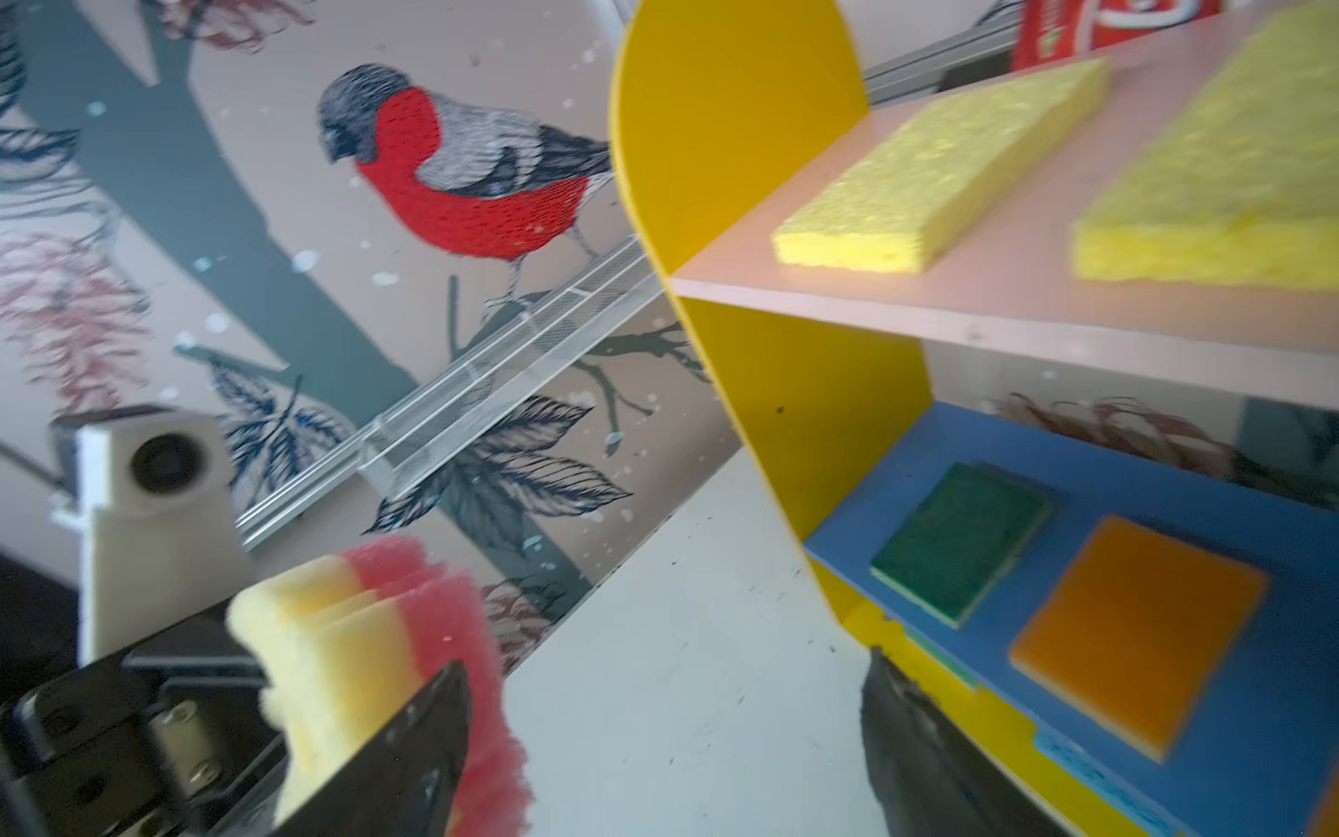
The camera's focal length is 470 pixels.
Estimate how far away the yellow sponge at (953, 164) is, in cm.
18.4
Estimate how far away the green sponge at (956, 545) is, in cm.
35.8
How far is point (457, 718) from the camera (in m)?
0.087
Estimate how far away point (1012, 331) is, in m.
0.136
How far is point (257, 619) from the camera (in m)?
0.117
